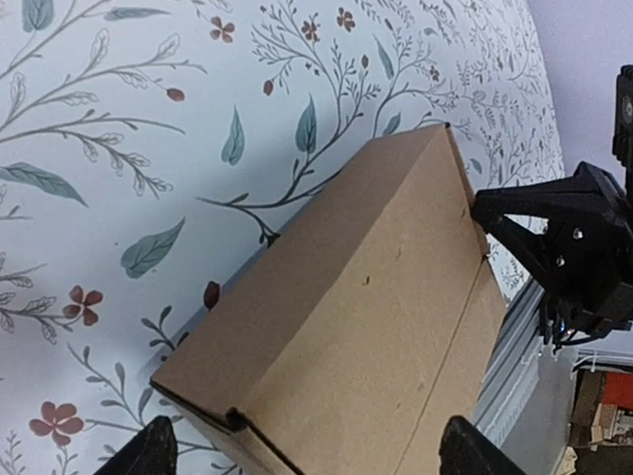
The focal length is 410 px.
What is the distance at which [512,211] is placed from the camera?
21.0 cm

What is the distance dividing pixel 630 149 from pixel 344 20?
18.2 centimetres

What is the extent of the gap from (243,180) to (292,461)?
11.7 cm

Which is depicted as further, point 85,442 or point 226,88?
point 226,88

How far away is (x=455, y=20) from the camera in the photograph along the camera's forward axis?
0.334 meters

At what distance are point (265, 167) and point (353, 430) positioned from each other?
0.392ft

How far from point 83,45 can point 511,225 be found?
0.774 feet

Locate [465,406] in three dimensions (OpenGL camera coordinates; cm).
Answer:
(8.2, -9.3, -20.1)

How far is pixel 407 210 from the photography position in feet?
0.539

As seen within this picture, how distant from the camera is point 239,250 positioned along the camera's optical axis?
0.175 metres

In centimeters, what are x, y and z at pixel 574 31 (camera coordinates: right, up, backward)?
(46.1, 36.4, -56.0)

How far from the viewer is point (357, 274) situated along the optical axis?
13.6 cm

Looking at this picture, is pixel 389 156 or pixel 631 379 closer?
pixel 389 156

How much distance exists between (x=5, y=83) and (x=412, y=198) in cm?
16.6

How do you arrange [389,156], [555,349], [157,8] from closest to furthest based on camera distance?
[157,8], [389,156], [555,349]

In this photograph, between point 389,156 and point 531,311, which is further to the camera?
point 531,311

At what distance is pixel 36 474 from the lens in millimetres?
108

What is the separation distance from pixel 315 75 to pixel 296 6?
42 mm

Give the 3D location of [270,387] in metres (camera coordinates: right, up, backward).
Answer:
(-0.012, -0.041, -0.105)

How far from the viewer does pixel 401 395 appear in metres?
0.154

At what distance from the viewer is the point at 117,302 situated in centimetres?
13.7

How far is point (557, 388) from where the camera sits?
0.603 metres

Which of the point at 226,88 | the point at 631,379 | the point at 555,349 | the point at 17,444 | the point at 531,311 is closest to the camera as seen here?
the point at 17,444
